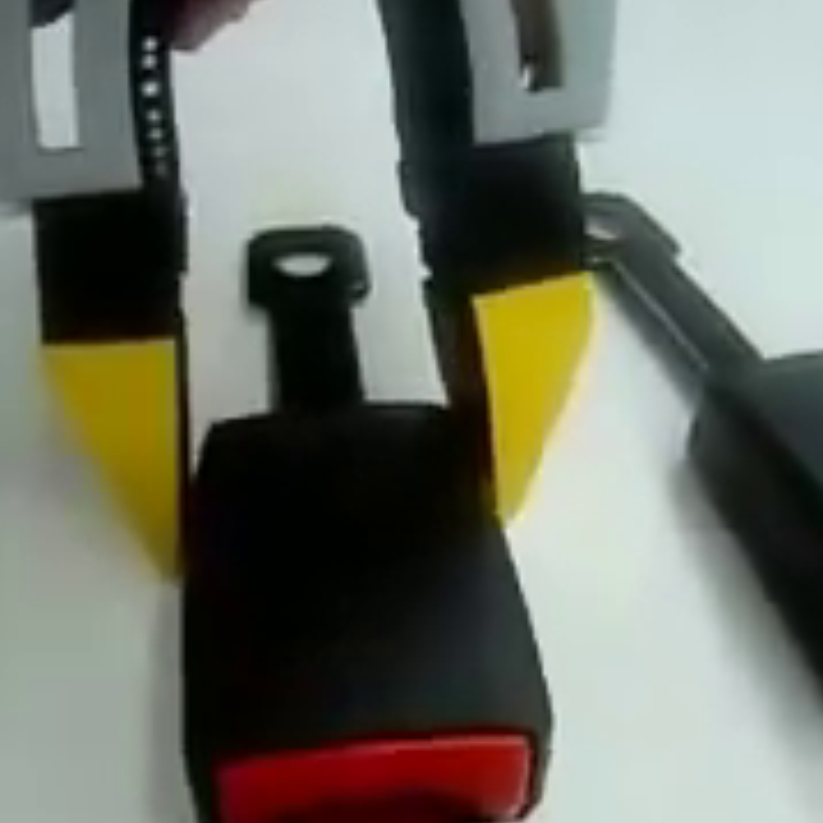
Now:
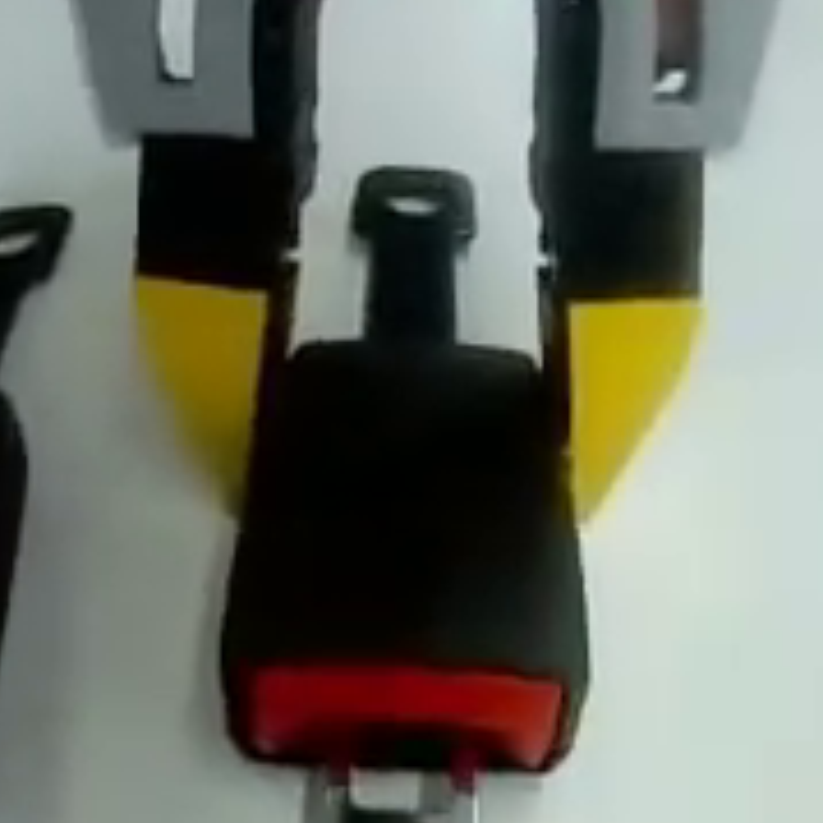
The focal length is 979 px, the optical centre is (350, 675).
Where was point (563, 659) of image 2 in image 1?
moved
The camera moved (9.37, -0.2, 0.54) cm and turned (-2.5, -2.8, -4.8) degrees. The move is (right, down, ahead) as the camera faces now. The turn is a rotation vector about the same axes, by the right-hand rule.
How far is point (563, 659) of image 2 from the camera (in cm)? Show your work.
In image 1: it moved, so can't triangulate
Depth by eye ≈ 13.0 cm
